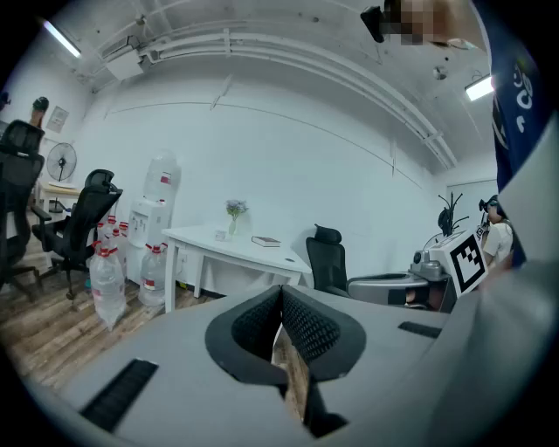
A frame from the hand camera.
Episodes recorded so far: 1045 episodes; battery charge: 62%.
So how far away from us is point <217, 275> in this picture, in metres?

1.29 meters.

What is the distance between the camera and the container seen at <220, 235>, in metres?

0.83 meters.

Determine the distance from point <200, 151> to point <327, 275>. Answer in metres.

1.84 meters.

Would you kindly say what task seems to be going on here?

Unclear; possibly robot gripper testing

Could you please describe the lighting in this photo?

Bright, cool indoor lighting

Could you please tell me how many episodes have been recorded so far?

So far, 1045 episodes have been recorded.

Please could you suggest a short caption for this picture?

Fisheye gripper view of a white office

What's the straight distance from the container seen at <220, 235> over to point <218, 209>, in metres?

0.55 meters.

